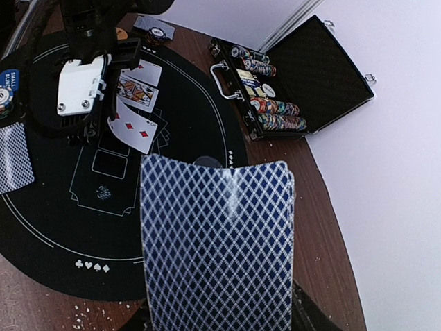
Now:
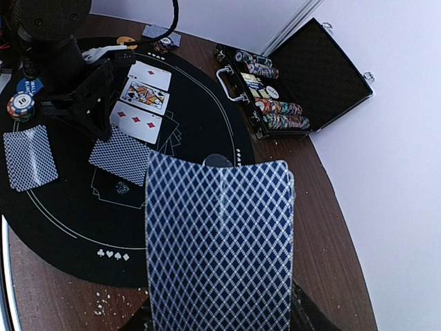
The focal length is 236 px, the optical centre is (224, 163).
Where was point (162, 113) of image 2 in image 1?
[150, 110]
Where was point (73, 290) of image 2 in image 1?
[50, 303]
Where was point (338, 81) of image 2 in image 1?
[338, 82]
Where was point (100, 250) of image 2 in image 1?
[79, 261]
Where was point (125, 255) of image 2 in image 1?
[105, 267]
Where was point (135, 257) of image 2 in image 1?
[115, 269]
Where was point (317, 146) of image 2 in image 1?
[313, 149]
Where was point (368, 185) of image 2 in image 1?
[365, 191]
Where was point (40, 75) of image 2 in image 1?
moved
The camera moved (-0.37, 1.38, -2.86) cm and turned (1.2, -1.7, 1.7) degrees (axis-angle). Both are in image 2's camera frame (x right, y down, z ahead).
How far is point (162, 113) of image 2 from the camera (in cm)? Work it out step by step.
Match in image 1: (150, 110)
Lens distortion: small
With the camera's turn undone = (150, 110) rotated by (-1.2, 1.7, -1.7) degrees = (156, 118)
Shift in x = 156 - 162 = -6 px, too small to triangulate
Estimated depth ~ 39.9 cm
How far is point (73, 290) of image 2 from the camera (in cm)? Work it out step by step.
Match in image 1: (50, 303)
Lens distortion: too large to triangulate
Estimated depth ~ 20.5 cm
